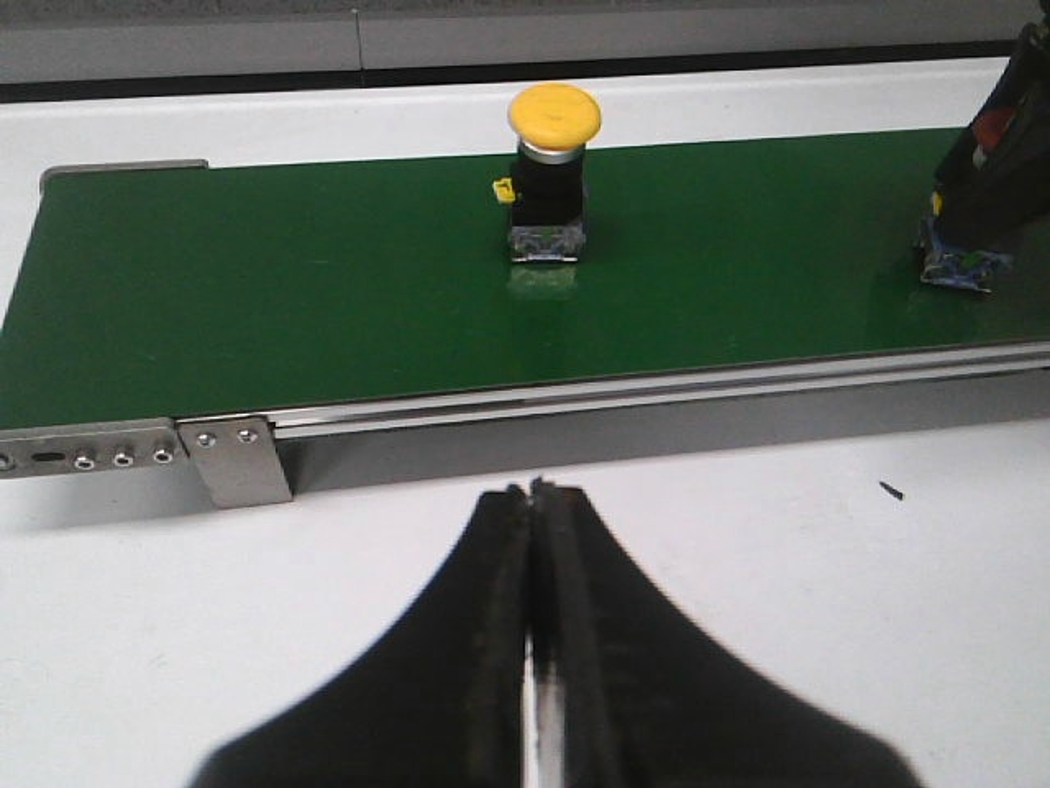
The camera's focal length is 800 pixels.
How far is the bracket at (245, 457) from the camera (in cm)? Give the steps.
Physical size ~ 3.5 cm
Endpoints: (199, 472), (276, 448)
Size in the image = sqrt((276 - 199)**2 + (472 - 448)**2) = 81 px
Distance from the camera = focal length * physical size / size in the image = 800 * 3.5 / 81 = 34.6 cm
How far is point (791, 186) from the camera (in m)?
0.421
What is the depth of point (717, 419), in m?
0.417
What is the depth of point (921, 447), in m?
0.413
